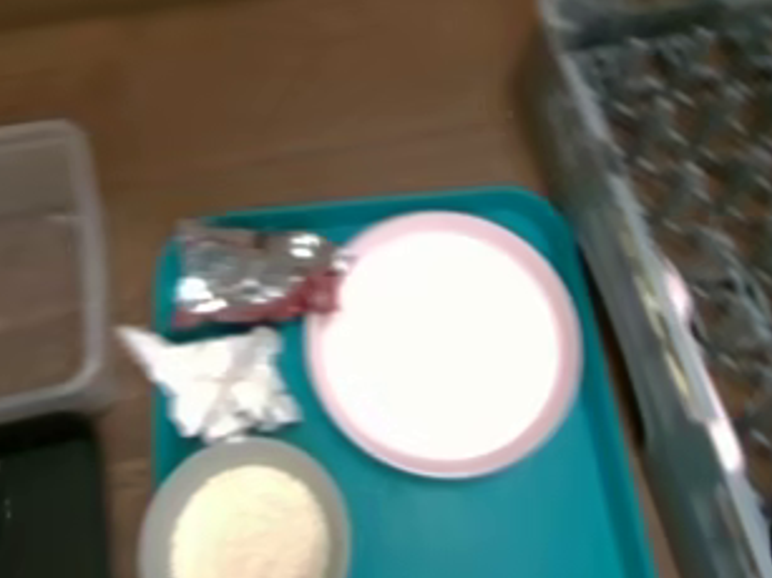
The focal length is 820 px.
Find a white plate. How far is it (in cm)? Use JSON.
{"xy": [446, 348], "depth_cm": 57.2}
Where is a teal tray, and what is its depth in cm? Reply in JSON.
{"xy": [501, 554], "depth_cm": 51.5}
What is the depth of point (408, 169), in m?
0.65
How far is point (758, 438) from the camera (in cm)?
54.5
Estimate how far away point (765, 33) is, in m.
0.69
